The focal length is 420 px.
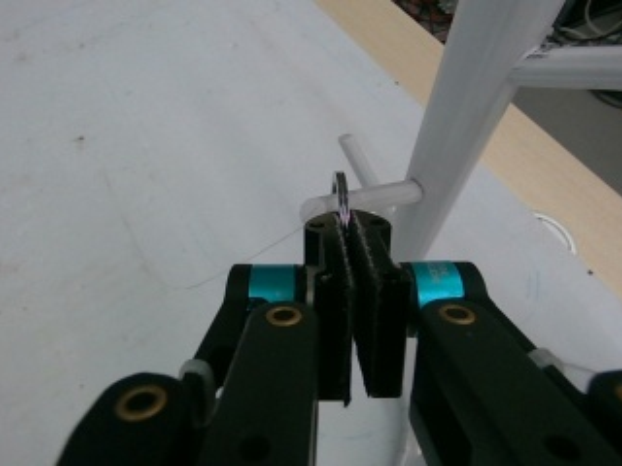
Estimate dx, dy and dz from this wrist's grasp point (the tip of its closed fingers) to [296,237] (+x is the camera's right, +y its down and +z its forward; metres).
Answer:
(-0.016, -0.003, 0.177)

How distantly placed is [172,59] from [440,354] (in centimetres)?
38.4

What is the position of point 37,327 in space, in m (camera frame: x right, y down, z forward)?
(-0.175, 0.060, 0.264)

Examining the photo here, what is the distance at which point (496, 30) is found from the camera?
92 millimetres

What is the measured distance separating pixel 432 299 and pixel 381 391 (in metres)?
0.022

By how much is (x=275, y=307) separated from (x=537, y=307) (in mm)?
242

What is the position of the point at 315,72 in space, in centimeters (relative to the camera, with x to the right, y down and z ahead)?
(0.4, -13.7, 36.1)

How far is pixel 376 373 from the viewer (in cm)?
8.2

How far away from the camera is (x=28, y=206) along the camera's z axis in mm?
306

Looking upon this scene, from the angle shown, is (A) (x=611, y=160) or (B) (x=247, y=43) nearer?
(B) (x=247, y=43)

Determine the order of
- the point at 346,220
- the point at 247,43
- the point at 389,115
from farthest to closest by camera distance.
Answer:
the point at 247,43 > the point at 389,115 > the point at 346,220

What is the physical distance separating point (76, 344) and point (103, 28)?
305 mm

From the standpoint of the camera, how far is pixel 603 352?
0.251m

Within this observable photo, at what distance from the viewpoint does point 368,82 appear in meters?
0.355

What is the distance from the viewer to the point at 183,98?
1.153 ft

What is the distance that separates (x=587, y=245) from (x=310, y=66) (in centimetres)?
25.7

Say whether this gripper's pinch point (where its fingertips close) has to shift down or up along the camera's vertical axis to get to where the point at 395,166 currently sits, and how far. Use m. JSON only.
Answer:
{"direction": "up", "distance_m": 0.056}

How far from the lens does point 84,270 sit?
11.07 inches

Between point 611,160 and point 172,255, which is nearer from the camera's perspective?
point 172,255

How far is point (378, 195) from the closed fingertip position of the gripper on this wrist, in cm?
2.7

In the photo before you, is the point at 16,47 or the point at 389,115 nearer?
the point at 389,115

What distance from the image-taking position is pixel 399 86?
1.154 ft

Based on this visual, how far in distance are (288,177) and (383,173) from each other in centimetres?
7.0

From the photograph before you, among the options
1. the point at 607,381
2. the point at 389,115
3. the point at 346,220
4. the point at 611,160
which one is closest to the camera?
the point at 607,381

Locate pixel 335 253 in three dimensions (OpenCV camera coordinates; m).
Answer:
(0.005, 0.004, 0.093)

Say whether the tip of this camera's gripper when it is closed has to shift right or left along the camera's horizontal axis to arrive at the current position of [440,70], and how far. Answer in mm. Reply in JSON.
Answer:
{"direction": "right", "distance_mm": 29}

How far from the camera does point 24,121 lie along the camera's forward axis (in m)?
0.344
